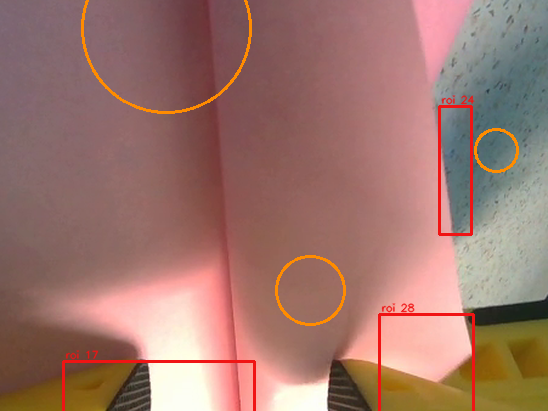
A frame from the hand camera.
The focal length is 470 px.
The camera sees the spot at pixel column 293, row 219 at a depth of 9 cm.
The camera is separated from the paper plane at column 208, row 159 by 8 cm.
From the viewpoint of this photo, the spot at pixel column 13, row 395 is 7 cm away.
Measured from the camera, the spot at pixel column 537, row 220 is 31 cm away.
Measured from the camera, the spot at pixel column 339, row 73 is 8 cm away.
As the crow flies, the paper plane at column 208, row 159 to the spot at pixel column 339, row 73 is 3 cm.
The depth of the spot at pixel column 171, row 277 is 9 cm.
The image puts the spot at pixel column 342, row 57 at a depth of 8 cm.
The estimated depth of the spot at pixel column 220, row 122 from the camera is 8 cm.
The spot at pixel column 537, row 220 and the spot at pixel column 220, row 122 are 29 cm apart.
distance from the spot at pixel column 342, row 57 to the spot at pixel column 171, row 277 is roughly 5 cm
